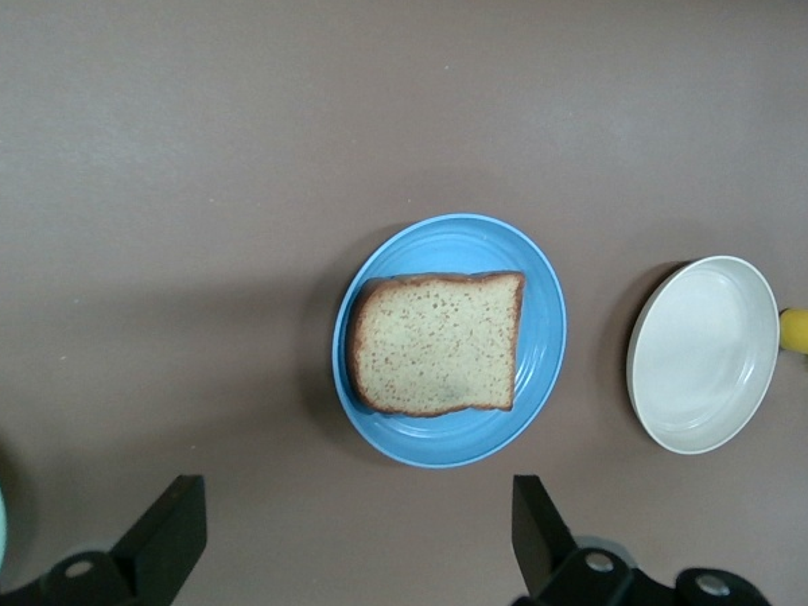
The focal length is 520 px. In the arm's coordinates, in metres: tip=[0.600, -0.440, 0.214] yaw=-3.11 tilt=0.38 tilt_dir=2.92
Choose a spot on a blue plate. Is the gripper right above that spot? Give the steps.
Blue plate: at (540, 364)
Where the gripper would land: (265, 326)
Error right in the picture ≈ 0.222 m
Error up in the picture ≈ -0.053 m
Picture right, in the arm's axes = (cos(yaw), sin(yaw)) = (cos(-3.11), sin(-3.11)) = (-1.000, -0.032)
Picture up, in the arm's axes = (-sin(yaw), cos(yaw)) = (0.032, -1.000)
Move = error right × picture right + error up × picture up = 0.222 × (-1.000, -0.032) + (-0.053) × (0.032, -1.000) = (-0.224, 0.046) m
New position = tip + move = (0.600, -0.440) + (-0.224, 0.046) = (0.376, -0.394) m
Distance to move = √((-0.224)² + 0.046²) = 0.229 m
Lined up (within 0.02 m)? 0.229 ≥ 0.02, so no
